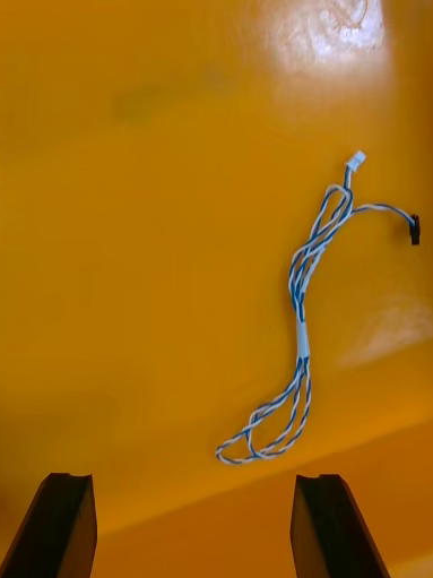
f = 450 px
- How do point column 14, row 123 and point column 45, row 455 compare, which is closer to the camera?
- point column 14, row 123
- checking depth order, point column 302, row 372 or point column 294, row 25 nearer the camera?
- point column 294, row 25
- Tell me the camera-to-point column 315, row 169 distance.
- around 20.1 cm
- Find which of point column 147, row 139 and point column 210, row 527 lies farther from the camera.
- point column 210, row 527
